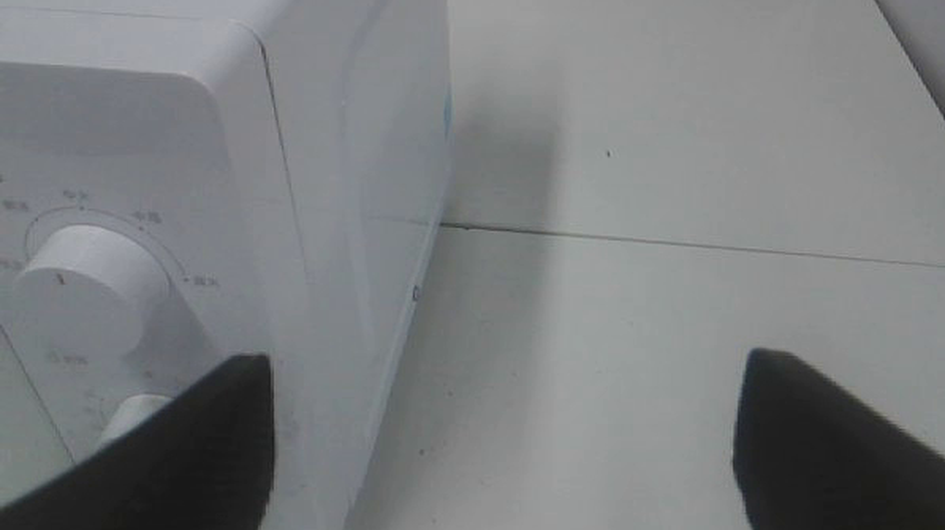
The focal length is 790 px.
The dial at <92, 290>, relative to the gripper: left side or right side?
left

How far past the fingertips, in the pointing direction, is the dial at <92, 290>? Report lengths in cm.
~9.6 cm

